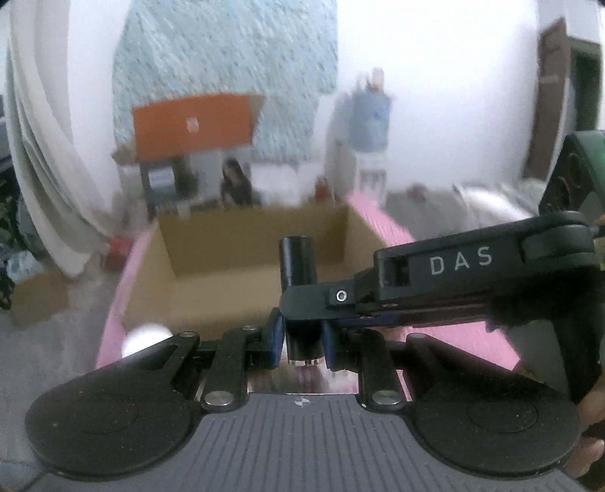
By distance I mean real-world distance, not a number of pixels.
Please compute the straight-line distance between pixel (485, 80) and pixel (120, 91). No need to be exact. The actual distance between pixel (485, 80) and pixel (120, 91) is close to 2.7 meters.
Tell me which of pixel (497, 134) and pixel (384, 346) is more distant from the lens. Given pixel (497, 134) and pixel (384, 346), the farther one from the lens is pixel (497, 134).
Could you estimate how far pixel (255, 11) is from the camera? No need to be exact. In this image, the depth of pixel (255, 11) is roughly 1.2 meters.
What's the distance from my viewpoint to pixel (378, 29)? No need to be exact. In this image, the depth of pixel (378, 29) is roughly 1.4 meters.
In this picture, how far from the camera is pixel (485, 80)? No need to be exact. The estimated depth of pixel (485, 80) from the camera is 1.7 meters.
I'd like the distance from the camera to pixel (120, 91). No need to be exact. The range from the camera to pixel (120, 91) is 1.2 meters.
